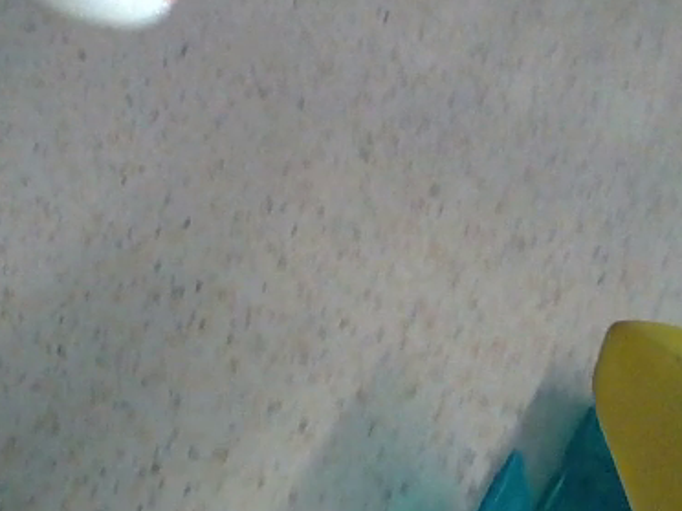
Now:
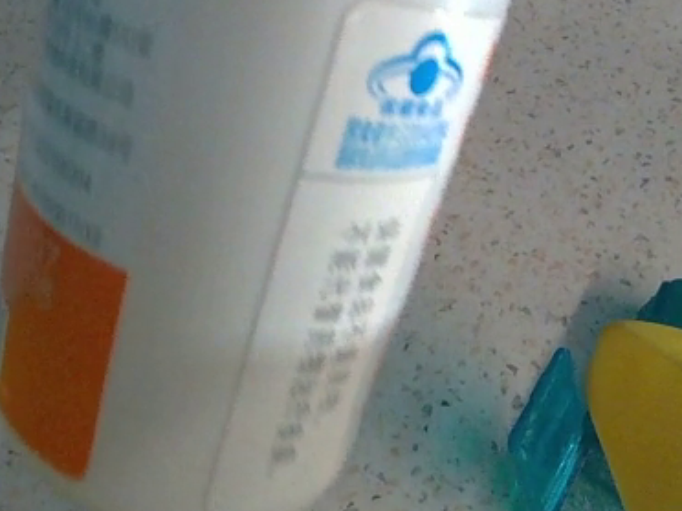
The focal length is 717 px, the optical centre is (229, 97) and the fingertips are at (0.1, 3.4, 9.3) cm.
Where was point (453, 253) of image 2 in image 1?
[419, 340]
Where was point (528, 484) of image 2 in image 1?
out of view
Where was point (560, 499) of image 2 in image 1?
out of view
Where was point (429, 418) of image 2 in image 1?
[388, 504]
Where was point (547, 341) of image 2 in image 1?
[503, 433]
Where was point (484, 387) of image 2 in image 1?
[442, 474]
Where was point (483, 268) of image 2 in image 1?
[445, 357]
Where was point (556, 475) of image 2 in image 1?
out of view
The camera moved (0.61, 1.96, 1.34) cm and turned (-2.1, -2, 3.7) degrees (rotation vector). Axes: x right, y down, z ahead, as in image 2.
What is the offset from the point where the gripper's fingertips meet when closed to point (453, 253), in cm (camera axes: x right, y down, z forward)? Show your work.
Match in image 1: (419, 340)
Lens distortion: small
Corrected for the turn = (419, 340) rotated by (2.1, 2, -3.7) degrees = (458, 300)
Disparity in y = 300 − 253 = 47 px
Pixels from centre = 300 − 97 = 203 px
Depth = (focal length × move down − pixels from centre × move ahead) / disparity = (717 × 1.96 − 203 × 1.34) / 47 = (1405.32 − 272.02) / 47 = 1133.3 / 47 = 24.1 cm
Right of the camera = (x − centre x) × depth / focal length = (453 − 229) × 24.1 / 717 = 7.5 cm
Down from the camera = (y − centre y) × depth / focal length = (253 − 97) × 24.1 / 717 = 5.2 cm
From the fingertips = (right, down, depth) − fingertips = (7.5, 5.2, 24.1) − (0.1, 3.4, 9.3) = (7.4, 1.8, 14.8) cm
Between the fingers? no
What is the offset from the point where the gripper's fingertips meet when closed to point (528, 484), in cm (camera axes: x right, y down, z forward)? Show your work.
Match in image 1: out of view, so can't triangulate
Depth ≈ 18.6 cm
Right of the camera ≈ 7.9 cm
Down from the camera ≈ 10.2 cm
From the fingertips = (right, down, depth) − fingertips = (7.9, 10.2, 18.6) − (0.1, 3.4, 9.3) = (7.8, 6.8, 9.3) cm
Between the fingers? no
